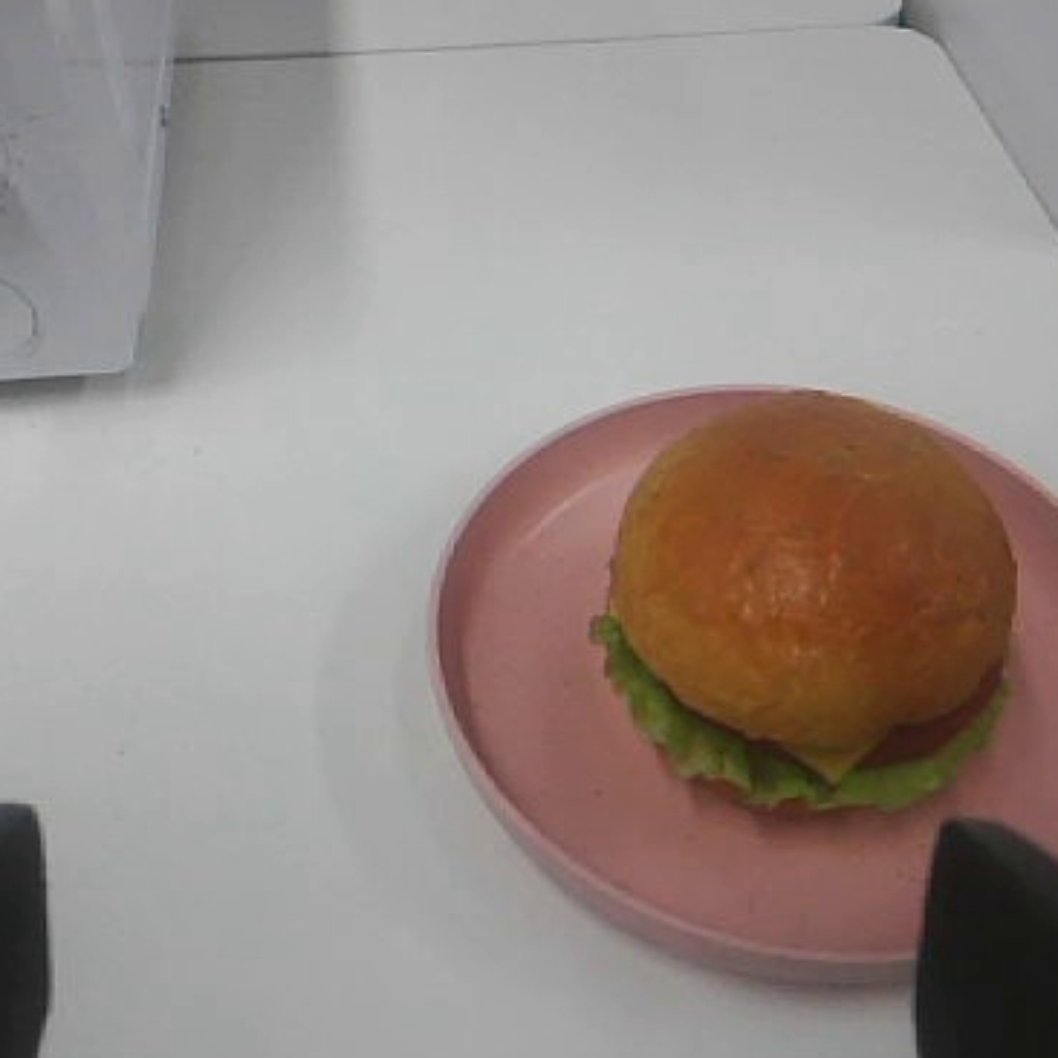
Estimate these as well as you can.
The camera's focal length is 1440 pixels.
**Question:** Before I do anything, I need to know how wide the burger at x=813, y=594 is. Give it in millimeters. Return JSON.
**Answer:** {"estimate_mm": 93}

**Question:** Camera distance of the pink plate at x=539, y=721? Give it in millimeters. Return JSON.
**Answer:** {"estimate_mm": 405}

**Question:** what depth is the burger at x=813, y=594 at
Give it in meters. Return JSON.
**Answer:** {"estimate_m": 0.320}

